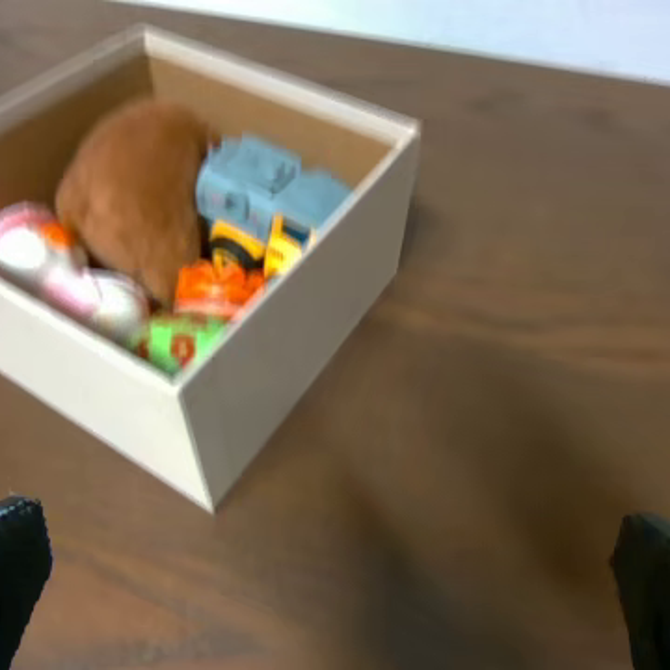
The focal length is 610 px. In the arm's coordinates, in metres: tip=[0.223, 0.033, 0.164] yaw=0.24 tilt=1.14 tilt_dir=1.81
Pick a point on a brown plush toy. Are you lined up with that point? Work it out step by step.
Brown plush toy: pixel (127, 188)
Where the gripper would land if lowered straight down: below the image
Error right in the image ≈ -0.100 m
Error up in the image ≈ 0.217 m
Image right, in the arm's axes = (cos(yaw), sin(yaw)) = (cos(0.24), sin(0.24)) = (0.971, 0.238)
Image up, in the arm's axes = (-sin(yaw), cos(yaw)) = (-0.238, 0.971)
Move = error right × image right + error up × image up = -0.100 × (0.971, 0.238) + 0.217 × (-0.238, 0.971) = (-0.149, 0.187) m
Target = tip + move = (0.223, 0.033) + (-0.149, 0.187) = (0.074, 0.220) m
Distance to move = √((-0.149)² + 0.187²) = 0.239 m
Lined up (within 0.02 m)? 0.239 ≥ 0.02, so no
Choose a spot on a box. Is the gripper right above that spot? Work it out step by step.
Box: pixel (192, 421)
Where the gripper would land if lowered straight down: below the image
Error right in the image ≈ -0.048 m
Error up in the image ≈ 0.082 m
Image right, in the arm's axes = (cos(yaw), sin(yaw)) = (cos(0.24), sin(0.24)) = (0.971, 0.238)
Image up, in the arm's axes = (-sin(yaw), cos(yaw)) = (-0.238, 0.971)
Move = error right × image right + error up × image up = -0.048 × (0.971, 0.238) + 0.082 × (-0.238, 0.971) = (-0.066, 0.068) m
Target = tip + move = (0.223, 0.033) + (-0.066, 0.068) = (0.157, 0.101) m
Distance to move = √((-0.066)² + 0.068²) = 0.095 m
Lined up (within 0.02 m)? 0.095 ≥ 0.02, so no
